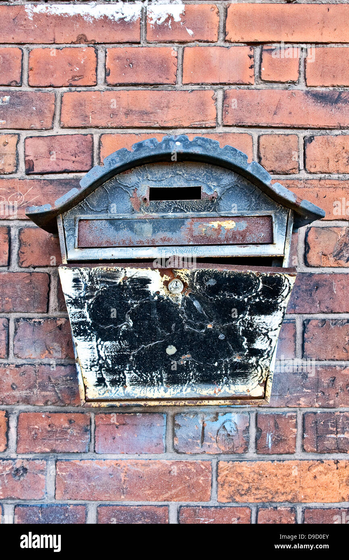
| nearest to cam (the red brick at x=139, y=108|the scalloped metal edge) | The scalloped metal edge. |
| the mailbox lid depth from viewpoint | 76.7 cm. |
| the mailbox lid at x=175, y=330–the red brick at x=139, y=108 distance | 37.9 cm. |
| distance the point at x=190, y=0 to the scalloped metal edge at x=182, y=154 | 34.8 cm. |
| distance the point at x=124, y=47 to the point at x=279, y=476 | 73.0 cm. |
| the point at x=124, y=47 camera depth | 91.6 cm. |
